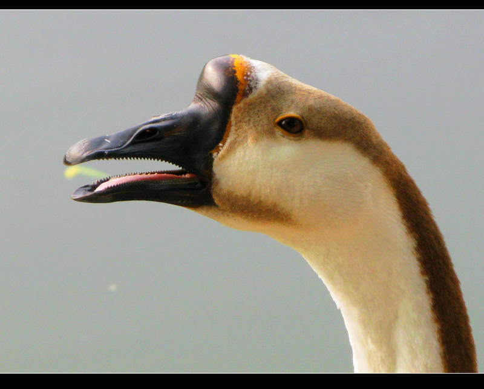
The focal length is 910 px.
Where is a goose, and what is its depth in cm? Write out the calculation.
Pixel: (305, 203)
Edge pixels: (172, 112), (475, 351)
Span in pixels = sqrt((475 - 172)**2 + (351 - 112)**2) = 386 px
Actual span ~ 20.5 cm
Depth = focal length * actual span / span in pixels = 910 * 20.5 / 386 = 48.3 cm
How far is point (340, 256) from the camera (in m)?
0.484
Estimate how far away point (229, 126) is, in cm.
49.1
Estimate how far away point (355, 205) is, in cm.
47.7
